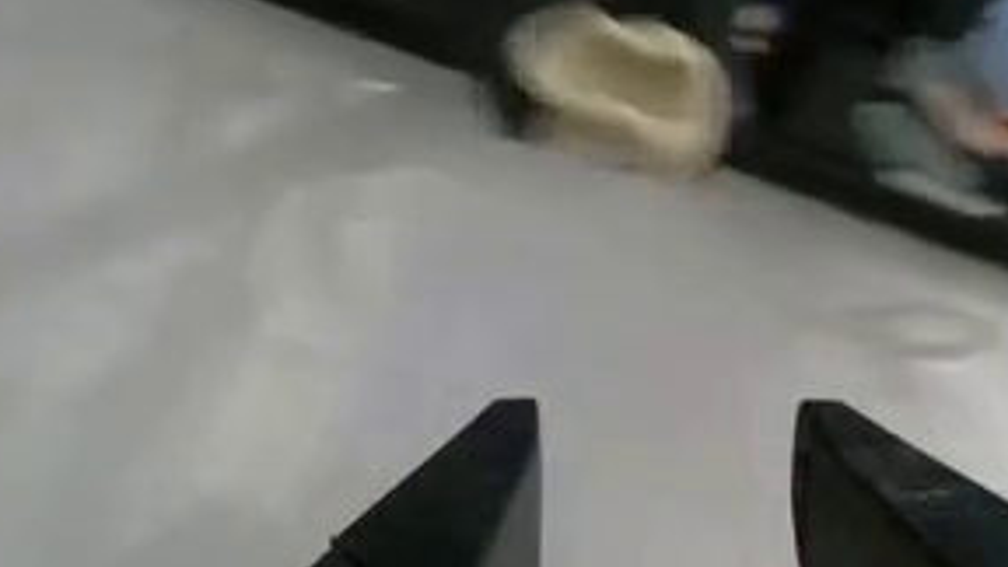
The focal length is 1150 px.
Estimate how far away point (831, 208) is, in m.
0.472
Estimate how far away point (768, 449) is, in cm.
33.3
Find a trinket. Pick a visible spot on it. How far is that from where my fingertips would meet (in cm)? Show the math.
Where the fingertips would meet: at (694, 468), depth: about 10.9 cm
Trinket: at (621, 82), depth: about 12.4 cm
Forward = object depth - fingertip depth = 12.4 - 10.9 = 1.5 cm
Right of the fingertips: about -0.6 cm
Down from the fingertips: about -3.9 cm
Straight-line distance = sqrt(forward^2 + right^2 + down^2) = sqrt(1.5^2 + (-0.6)^2 + (-3.9)^2) = 4.2 cm
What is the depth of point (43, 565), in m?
0.222
